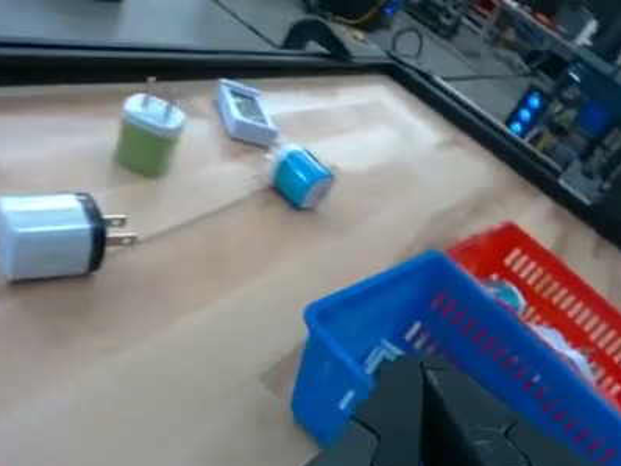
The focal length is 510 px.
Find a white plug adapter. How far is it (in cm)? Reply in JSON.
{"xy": [50, 236], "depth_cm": 19.5}
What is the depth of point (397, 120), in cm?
57.6
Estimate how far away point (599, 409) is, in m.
0.24
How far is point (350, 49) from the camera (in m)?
0.59
